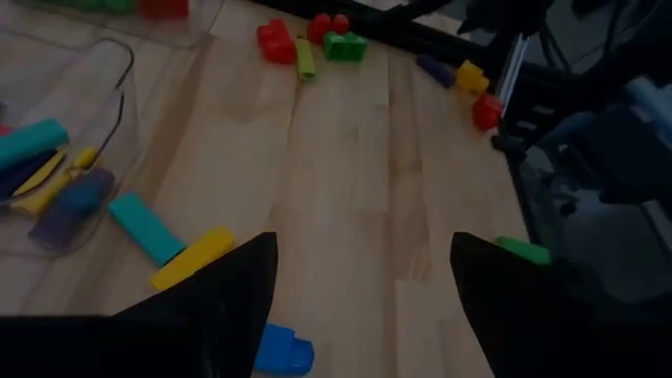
Is it false that the chunky red block seen at (274, 40) is closer to the camera than the yellow block seen at (213, 245)?
=> Yes.
Relative to the yellow block seen at (213, 245), is steering to the right a move away from or toward it?
=> Away from.
Measuring in pixels up from the bottom edge of the photo, is the chunky red block seen at (274, 40) at a greater height than the yellow block seen at (213, 245)?
=> Yes.
If the arm reached for the image centre instead of the yellow block seen at (213, 245), which way would it need to shift to reach the yellow block seen at (213, 245), left or right?
=> Left.
